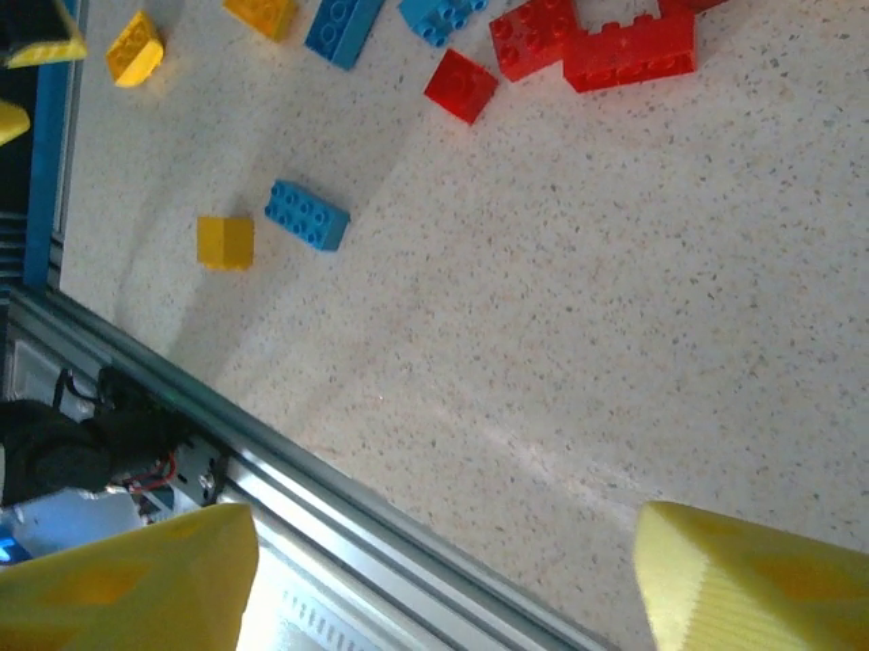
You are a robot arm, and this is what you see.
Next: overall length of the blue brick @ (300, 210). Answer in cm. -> 6.4cm
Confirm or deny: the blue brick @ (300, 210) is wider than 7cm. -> no
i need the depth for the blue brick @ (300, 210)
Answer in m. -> 0.391m
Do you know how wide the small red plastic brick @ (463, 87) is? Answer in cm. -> 3.6cm
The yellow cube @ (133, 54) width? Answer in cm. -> 4.2cm
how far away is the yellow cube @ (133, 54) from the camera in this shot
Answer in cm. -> 47.2cm
